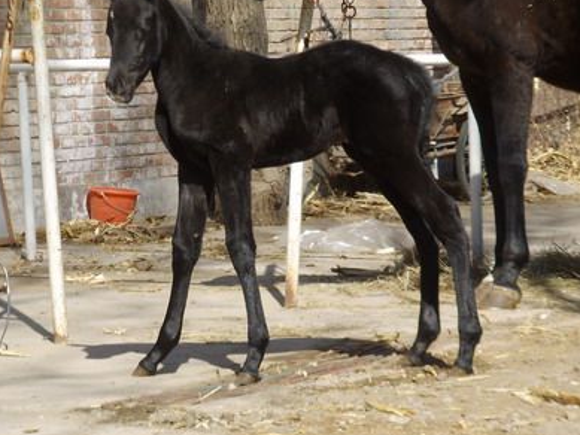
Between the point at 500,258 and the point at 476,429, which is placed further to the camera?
the point at 500,258

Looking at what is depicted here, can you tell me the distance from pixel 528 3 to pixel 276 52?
6.61m

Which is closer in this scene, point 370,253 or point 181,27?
point 181,27

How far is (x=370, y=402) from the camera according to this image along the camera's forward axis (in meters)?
6.48

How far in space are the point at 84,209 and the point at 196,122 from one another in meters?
6.79

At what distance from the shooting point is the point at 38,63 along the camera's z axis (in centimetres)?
821

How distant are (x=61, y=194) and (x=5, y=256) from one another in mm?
1834

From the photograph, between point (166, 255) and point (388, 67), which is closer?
point (388, 67)

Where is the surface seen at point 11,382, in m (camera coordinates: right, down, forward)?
(-1.21, 0.72, 7.29)

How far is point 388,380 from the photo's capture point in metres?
7.01

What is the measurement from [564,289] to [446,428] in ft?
11.3

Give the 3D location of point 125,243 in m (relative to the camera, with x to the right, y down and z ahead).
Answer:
(-1.24, 0.20, 12.70)

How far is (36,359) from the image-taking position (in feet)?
25.7

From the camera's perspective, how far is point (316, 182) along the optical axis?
15447 millimetres

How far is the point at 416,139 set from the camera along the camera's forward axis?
7214 mm

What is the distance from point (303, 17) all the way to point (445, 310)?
70.5 inches

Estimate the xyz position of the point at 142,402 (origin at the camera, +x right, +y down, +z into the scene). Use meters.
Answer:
(-0.59, 0.74, 6.70)

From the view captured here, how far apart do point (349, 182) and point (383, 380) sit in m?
8.74

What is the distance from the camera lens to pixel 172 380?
721 cm

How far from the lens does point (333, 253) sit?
11.6 m

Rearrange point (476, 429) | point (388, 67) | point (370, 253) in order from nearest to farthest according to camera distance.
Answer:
point (476, 429) → point (388, 67) → point (370, 253)

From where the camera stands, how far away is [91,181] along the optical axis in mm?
13962

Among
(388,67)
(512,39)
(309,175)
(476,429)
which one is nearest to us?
(476,429)
